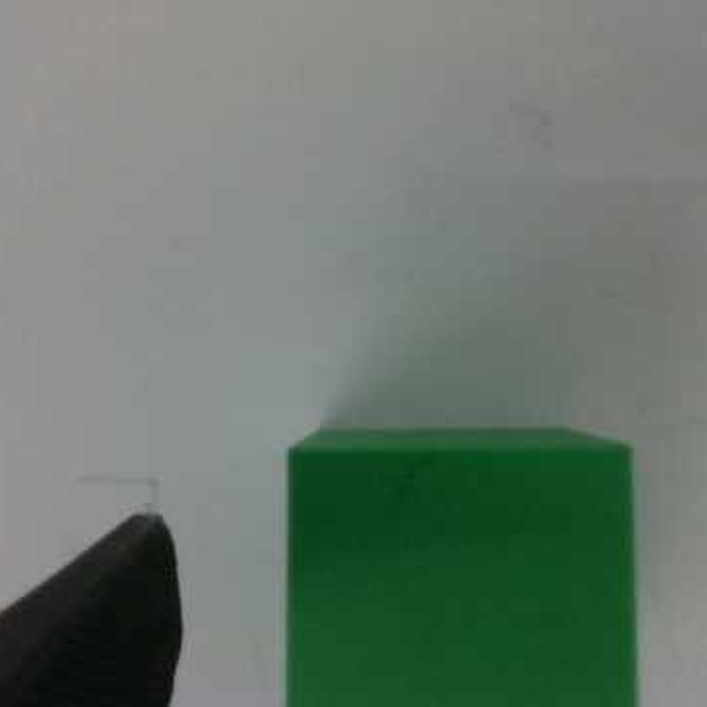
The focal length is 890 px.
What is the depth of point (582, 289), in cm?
17.1
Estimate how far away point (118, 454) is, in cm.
16.6
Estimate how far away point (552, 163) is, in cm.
17.2
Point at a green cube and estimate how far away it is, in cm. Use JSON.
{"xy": [462, 588], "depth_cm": 12.2}
